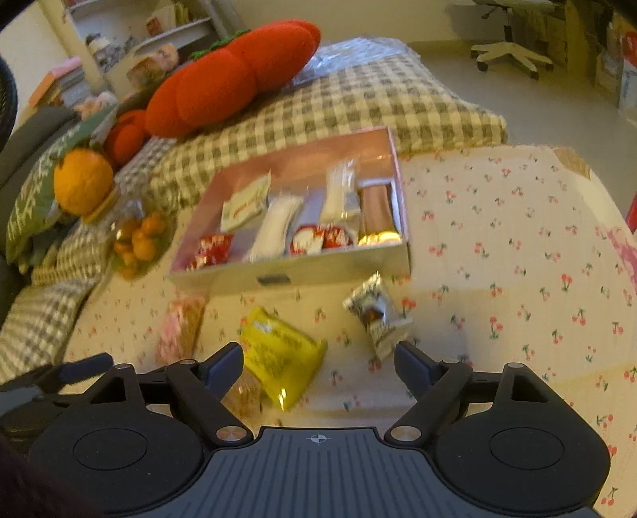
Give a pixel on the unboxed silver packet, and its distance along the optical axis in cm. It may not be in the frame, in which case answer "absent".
(376, 314), 22.4 centimetres
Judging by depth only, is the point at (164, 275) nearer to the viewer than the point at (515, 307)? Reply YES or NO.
NO.
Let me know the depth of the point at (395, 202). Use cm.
~30.7 centimetres.
